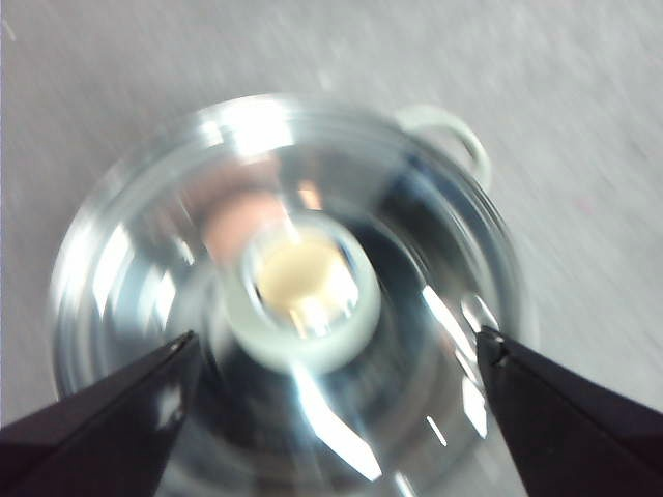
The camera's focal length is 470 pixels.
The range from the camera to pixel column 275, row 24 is 47 cm.
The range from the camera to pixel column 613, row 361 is 39 cm.
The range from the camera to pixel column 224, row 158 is 27 cm.
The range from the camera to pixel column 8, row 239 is 38 cm.
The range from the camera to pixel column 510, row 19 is 49 cm.
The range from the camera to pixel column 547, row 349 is 39 cm.
